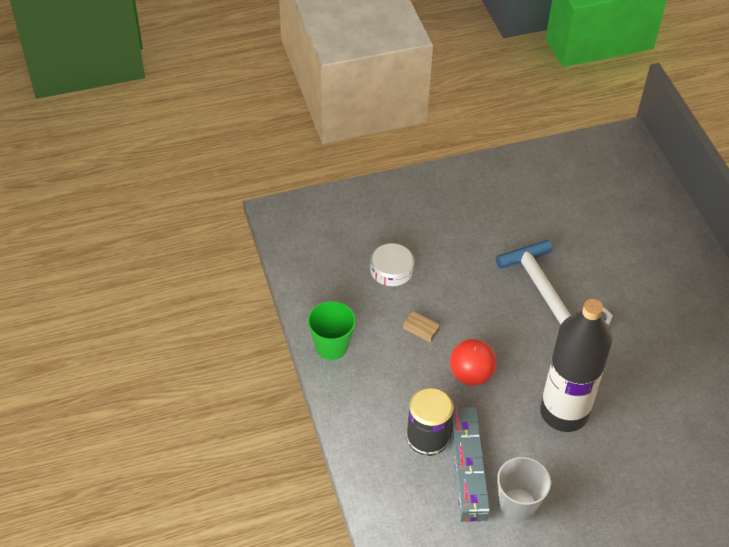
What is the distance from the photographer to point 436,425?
2.04 m

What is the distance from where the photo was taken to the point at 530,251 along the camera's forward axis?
2.38m

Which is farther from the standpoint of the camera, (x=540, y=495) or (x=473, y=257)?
(x=473, y=257)

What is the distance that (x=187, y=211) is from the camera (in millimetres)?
3285

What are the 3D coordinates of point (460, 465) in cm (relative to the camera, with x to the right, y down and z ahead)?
(16.3, 32.4, 206.5)

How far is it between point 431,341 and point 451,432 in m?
0.21

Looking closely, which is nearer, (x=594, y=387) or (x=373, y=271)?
(x=594, y=387)

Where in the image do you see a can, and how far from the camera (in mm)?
[392,264], 2336 mm

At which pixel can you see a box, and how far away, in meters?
[468,465], 2.066 meters

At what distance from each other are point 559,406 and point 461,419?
0.555ft

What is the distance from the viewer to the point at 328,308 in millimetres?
2229

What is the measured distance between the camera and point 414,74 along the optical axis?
333.9 cm

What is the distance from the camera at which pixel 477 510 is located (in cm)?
201.4

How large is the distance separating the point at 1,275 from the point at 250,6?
3.999ft

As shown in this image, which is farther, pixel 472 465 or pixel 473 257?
pixel 473 257

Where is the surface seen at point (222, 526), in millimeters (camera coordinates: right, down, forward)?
(-315, 561, 2713)

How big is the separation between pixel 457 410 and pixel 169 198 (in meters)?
1.44

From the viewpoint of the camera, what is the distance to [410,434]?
6.874ft

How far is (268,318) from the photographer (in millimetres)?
3068
